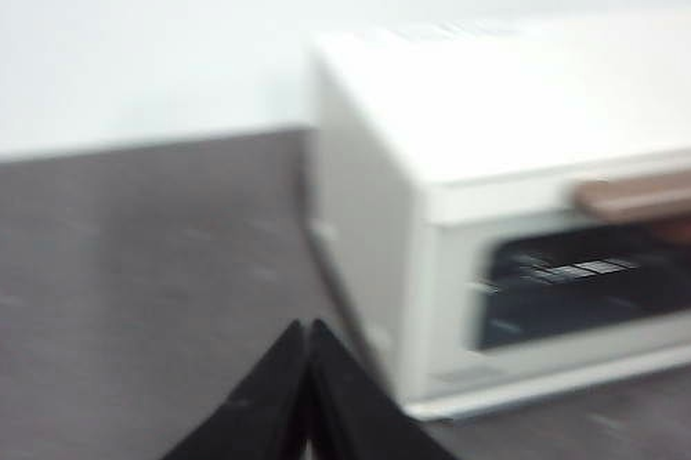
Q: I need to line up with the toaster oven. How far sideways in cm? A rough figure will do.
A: 11 right
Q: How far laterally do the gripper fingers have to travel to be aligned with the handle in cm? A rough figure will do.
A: 16 right
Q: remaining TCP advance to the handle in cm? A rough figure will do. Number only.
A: 18
